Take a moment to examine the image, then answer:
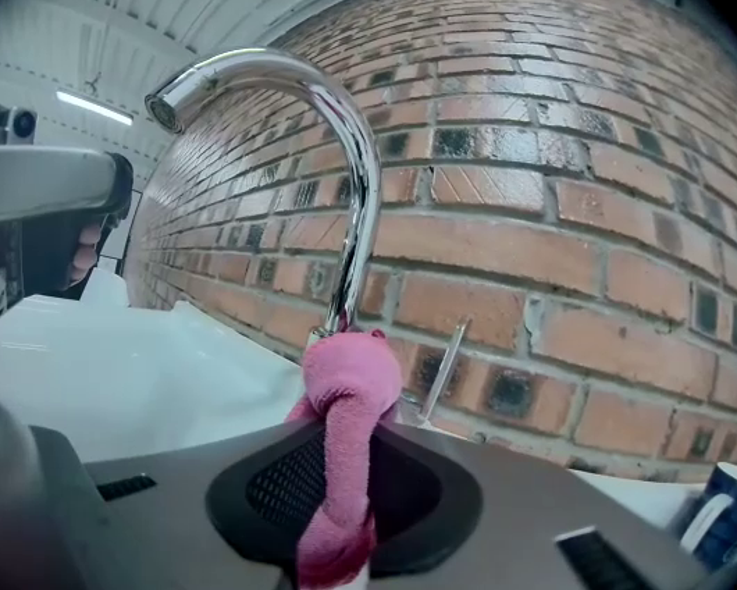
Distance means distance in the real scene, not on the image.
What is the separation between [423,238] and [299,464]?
0.203 metres

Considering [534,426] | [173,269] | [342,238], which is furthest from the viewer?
[173,269]

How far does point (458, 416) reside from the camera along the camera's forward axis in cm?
16.3

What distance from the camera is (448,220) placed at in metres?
0.197

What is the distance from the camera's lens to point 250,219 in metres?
0.341

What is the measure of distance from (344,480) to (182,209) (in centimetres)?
92.3

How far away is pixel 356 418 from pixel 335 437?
0.041 feet

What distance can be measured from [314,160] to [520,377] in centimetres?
37.5

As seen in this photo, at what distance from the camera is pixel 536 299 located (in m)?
0.154

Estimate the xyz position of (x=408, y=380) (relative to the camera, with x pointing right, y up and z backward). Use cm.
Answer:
(3.9, -8.1, -18.8)

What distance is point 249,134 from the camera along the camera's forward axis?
431 mm

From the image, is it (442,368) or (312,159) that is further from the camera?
(312,159)

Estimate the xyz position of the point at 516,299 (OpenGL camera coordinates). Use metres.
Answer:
(0.127, -0.002, -0.162)

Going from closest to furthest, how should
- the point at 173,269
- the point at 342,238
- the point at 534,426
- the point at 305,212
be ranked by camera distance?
the point at 534,426
the point at 342,238
the point at 305,212
the point at 173,269

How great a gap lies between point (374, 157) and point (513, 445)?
0.255m

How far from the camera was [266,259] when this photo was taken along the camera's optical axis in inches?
11.85

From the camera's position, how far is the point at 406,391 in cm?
18.7

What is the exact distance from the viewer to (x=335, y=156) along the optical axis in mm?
275

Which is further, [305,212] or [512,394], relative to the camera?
[305,212]

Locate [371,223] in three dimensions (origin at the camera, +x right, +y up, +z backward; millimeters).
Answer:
(3, 50, -144)

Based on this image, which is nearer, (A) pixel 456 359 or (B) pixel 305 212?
(A) pixel 456 359

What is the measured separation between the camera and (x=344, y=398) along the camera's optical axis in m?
0.085

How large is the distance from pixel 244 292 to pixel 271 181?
0.673ft
